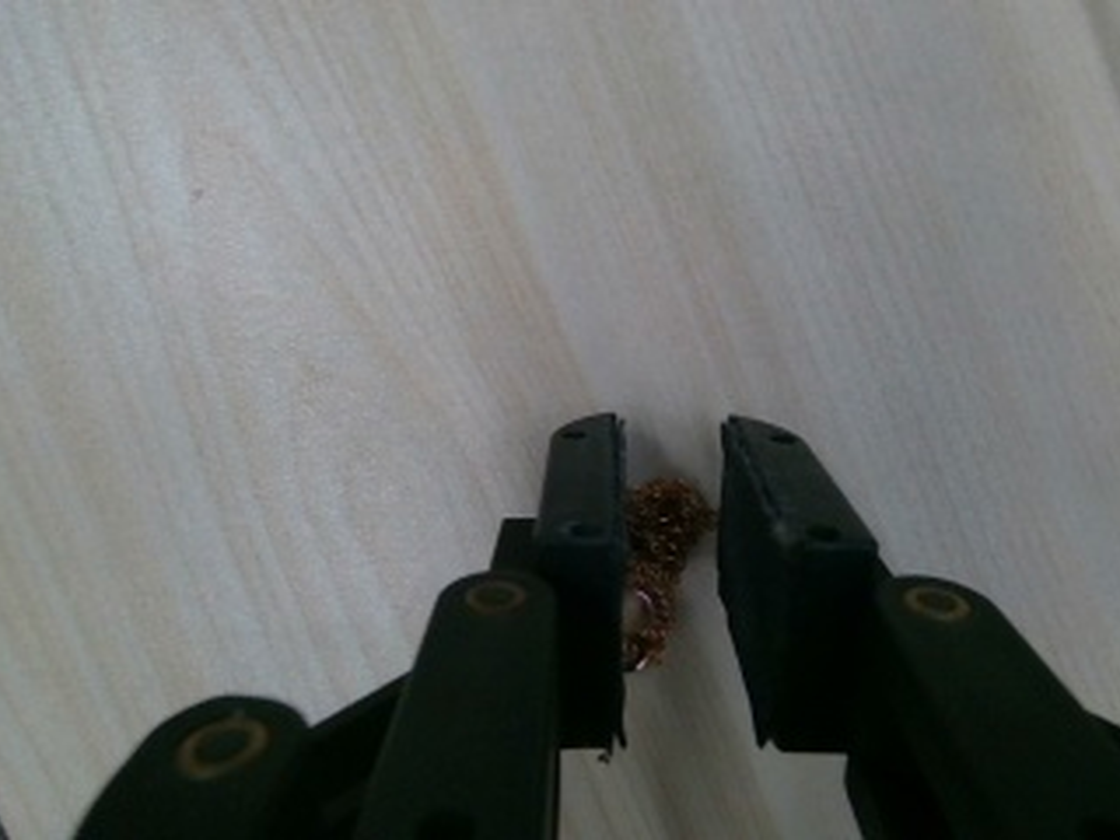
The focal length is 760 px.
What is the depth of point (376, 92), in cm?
10.8
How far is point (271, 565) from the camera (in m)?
0.11
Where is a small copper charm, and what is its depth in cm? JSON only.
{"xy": [670, 516], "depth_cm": 11.2}
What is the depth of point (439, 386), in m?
0.11
